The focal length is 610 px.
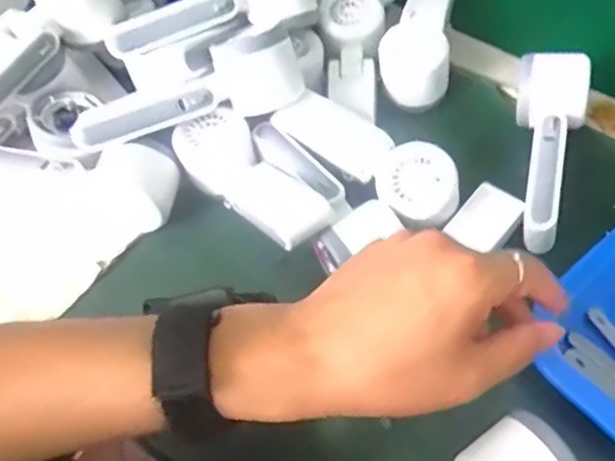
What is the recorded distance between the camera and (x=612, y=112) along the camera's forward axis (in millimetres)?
504

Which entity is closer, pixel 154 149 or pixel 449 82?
pixel 154 149

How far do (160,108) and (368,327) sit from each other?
0.28m

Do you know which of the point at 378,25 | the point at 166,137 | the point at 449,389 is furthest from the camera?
the point at 378,25

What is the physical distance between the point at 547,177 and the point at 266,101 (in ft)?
0.72

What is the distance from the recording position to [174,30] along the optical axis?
1.661 ft

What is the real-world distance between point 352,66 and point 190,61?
0.14 m

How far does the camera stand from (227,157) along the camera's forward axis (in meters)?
0.50

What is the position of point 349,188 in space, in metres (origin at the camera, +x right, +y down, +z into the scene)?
(0.033, -0.032, 0.470)

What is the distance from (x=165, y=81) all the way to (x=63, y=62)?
4.29 inches

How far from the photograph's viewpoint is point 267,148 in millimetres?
509

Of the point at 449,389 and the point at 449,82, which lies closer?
the point at 449,389

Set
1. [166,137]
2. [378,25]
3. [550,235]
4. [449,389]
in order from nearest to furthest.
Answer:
1. [449,389]
2. [550,235]
3. [166,137]
4. [378,25]

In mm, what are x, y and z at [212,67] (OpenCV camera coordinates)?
(-70, -122, 484)

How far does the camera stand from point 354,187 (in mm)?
470

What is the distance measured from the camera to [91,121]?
18.68 inches

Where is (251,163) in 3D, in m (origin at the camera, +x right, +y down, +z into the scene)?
(-0.043, -0.053, 0.500)

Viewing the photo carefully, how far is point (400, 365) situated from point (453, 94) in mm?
359

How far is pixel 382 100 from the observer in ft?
1.77

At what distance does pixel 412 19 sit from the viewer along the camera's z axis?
1.836 ft

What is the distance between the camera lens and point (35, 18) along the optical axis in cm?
53.8

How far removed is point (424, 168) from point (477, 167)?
17.9cm

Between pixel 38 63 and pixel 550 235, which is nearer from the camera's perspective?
pixel 550 235
